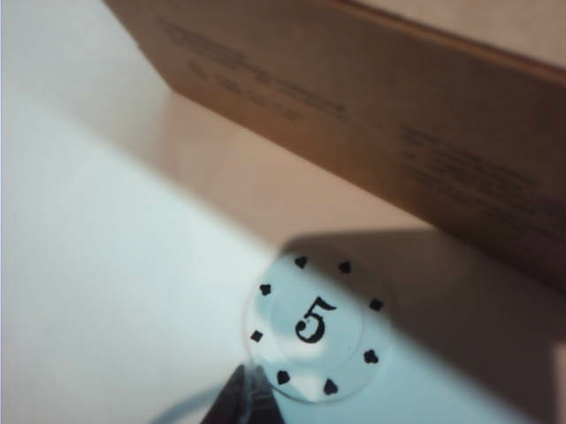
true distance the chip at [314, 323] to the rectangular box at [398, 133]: 0.06 m
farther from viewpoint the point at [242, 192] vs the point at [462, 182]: the point at [242, 192]
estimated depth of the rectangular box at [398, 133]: 0.07 m
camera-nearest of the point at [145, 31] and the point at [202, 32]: the point at [202, 32]
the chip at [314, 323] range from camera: 0.11 m
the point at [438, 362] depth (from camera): 0.10 m
